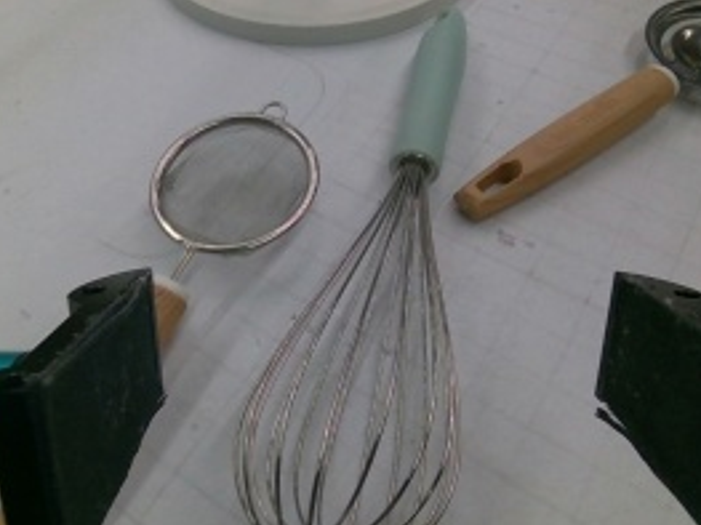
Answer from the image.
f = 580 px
Operator: What's the camera depth reading for the mint-green handle at (430,91), in centimetres? Digits only.
Robot: 26.6
Operator: What's the camera depth reading for point (51,142), in centimetres? Digits only.
Robot: 27.7
Operator: What's the camera depth reading for point (1,297), in centimetres? Digits only.
Robot: 22.9
